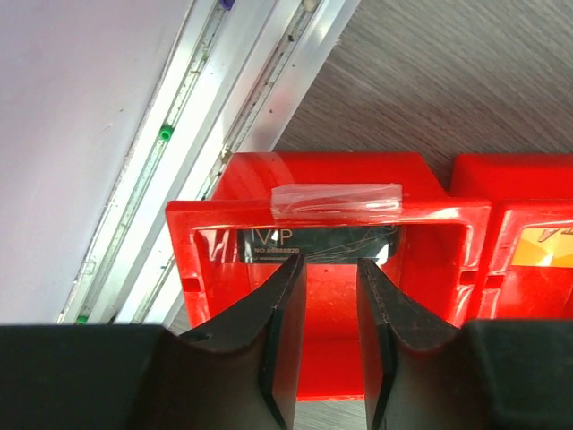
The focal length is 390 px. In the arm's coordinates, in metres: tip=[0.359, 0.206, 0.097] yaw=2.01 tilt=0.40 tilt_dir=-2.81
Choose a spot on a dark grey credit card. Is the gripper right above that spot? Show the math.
Dark grey credit card: at (332, 245)
Going straight down, the gripper lands at: (324, 185)
Offset right in the picture ≈ 0.005 m
Offset up in the picture ≈ -0.032 m
Picture right, in the arm's axes = (cos(yaw), sin(yaw)) = (cos(2.01), sin(2.01)) = (-0.425, 0.905)
Picture up, in the arm's axes = (-sin(yaw), cos(yaw)) = (-0.905, -0.425)
Move = offset right × picture right + offset up × picture up = 0.005 × (-0.425, 0.905) + (-0.032) × (-0.905, -0.425) = (0.027, 0.018) m
Target = tip + move = (0.359, 0.206) + (0.027, 0.018) = (0.386, 0.224) m
Distance to move = √(0.027² + 0.018²) = 0.032 m
Lined up (within 0.02 m)? 0.032 ≥ 0.02, so no
